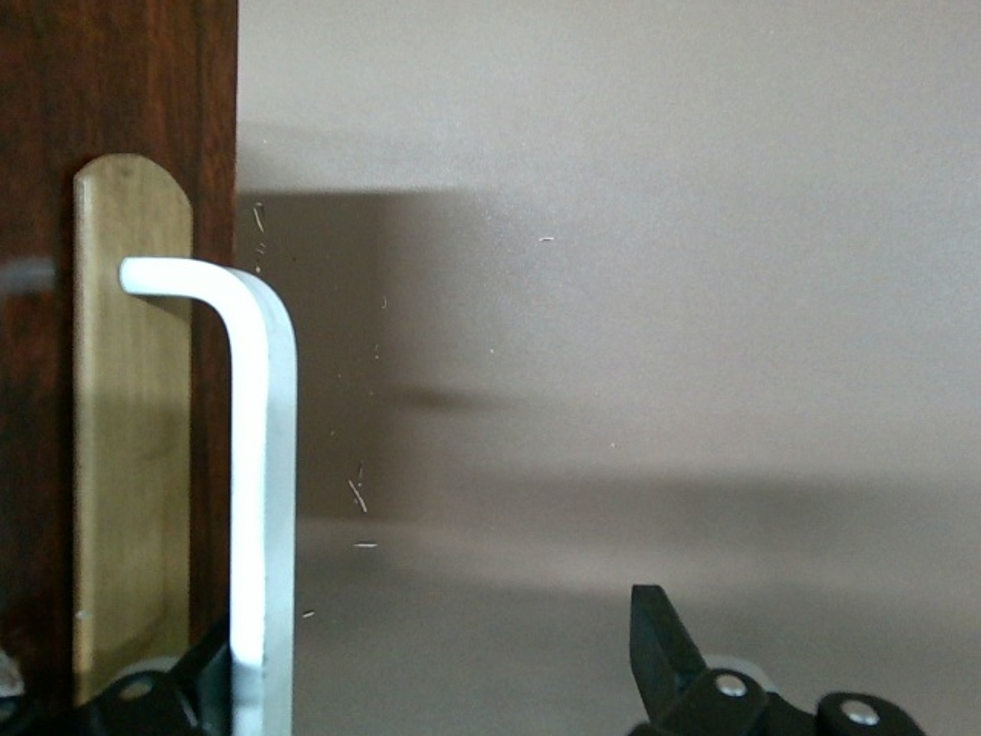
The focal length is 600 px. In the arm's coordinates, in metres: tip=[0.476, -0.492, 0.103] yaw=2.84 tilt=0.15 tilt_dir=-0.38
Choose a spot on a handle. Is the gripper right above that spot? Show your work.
Handle: pixel (253, 315)
Spot straight below the gripper: (509, 490)
Gap right in the picture: about -0.024 m
Gap up in the picture: about 0.078 m
Picture right, in the arm's axes = (cos(yaw), sin(yaw)) = (cos(2.84), sin(2.84)) = (-0.955, 0.297)
Picture up, in the arm's axes = (-sin(yaw), cos(yaw)) = (-0.297, -0.955)
Move = gap right * picture right + gap up * picture up = -0.024 * (-0.955, 0.297) + 0.078 * (-0.297, -0.955) = (0.000, -0.082) m
Target = tip + move = (0.476, -0.492) + (0.000, -0.082) = (0.476, -0.574) m
Distance to move = sqrt(0.000^2 + (-0.082)^2) = 0.082 m
Lined up (within 0.02 m)? 0.082 >= 0.02, so no
